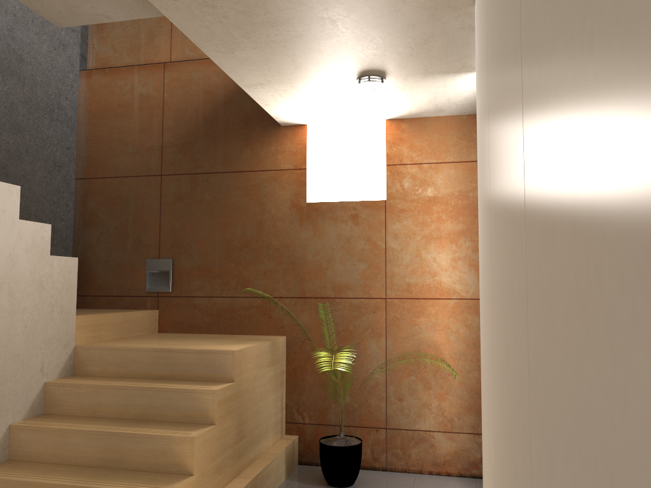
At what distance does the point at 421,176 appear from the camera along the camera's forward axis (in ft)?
13.3

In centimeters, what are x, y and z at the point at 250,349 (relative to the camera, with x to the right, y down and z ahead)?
(-46, 65, 346)

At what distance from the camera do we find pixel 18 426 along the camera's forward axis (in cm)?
293

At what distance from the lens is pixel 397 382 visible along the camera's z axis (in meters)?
3.99

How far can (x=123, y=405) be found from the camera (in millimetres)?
3085

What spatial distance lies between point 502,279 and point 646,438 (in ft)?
3.10

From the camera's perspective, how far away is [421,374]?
396 centimetres

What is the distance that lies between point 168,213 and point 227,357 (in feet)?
5.53

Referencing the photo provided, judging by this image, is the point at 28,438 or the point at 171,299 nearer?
the point at 28,438

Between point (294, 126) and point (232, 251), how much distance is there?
1069 millimetres

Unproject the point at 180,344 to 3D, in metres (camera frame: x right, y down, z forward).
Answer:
(-0.92, 0.64, 3.58)

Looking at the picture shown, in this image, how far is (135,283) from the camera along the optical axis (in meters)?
4.51

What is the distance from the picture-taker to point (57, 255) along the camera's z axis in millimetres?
4487

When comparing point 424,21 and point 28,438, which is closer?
point 424,21

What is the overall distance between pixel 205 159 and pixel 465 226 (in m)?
2.06

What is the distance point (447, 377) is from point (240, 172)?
217 cm

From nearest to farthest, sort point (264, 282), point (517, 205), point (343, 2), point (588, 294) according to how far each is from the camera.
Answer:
point (588, 294)
point (517, 205)
point (343, 2)
point (264, 282)

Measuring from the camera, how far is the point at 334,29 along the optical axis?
2.71m

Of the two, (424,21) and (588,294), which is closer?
(588,294)

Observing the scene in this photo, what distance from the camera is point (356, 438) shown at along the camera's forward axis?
3816 mm

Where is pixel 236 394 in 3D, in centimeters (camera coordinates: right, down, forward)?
(-51, 86, 324)

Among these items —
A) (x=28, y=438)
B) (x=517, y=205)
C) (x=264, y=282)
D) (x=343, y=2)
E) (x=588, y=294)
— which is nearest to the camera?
(x=588, y=294)

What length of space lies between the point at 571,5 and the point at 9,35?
177 inches
